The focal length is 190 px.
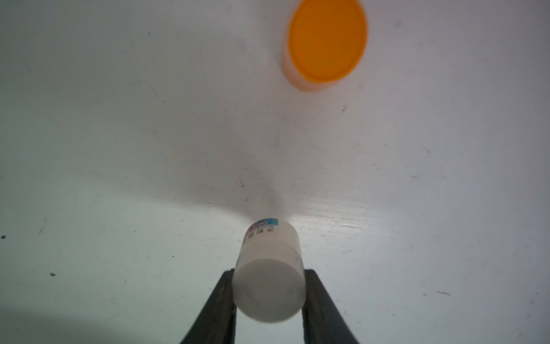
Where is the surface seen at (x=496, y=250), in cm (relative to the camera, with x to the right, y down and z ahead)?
(15.6, 5.3, 13.4)

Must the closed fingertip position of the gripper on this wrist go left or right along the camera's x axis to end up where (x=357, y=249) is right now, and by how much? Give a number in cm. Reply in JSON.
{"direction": "right", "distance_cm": 6.1}

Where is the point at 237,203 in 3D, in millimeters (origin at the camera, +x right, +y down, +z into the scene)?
(-23, 22, 132)

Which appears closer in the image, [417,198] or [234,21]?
[234,21]

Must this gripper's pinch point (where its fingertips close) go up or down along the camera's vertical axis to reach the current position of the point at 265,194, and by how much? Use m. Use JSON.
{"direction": "up", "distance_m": 0.035}

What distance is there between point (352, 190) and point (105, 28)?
17.0 centimetres

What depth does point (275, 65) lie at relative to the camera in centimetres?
10.9

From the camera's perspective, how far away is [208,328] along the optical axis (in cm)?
6.1

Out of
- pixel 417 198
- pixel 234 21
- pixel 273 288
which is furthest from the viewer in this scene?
pixel 417 198

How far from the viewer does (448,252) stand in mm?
135

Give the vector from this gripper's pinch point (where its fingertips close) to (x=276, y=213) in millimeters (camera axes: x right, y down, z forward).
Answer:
(3, -22, 37)

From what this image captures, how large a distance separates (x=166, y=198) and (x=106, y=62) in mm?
83

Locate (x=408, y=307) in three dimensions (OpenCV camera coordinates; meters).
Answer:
(0.106, 0.100, 0.149)

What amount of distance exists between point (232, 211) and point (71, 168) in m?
0.111

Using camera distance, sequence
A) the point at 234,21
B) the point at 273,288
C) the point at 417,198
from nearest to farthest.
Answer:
the point at 273,288 → the point at 234,21 → the point at 417,198

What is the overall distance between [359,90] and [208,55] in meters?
0.087

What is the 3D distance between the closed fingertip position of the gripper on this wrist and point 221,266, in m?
0.065

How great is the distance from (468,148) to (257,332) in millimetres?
196

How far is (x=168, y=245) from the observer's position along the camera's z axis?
0.142m

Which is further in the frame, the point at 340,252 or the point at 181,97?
the point at 340,252

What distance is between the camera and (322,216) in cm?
13.2

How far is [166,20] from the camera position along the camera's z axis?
10.5cm

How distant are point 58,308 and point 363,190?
0.262m

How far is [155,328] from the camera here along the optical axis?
164 mm

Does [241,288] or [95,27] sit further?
[95,27]

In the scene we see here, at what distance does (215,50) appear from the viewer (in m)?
0.108

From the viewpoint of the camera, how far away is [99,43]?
0.110m
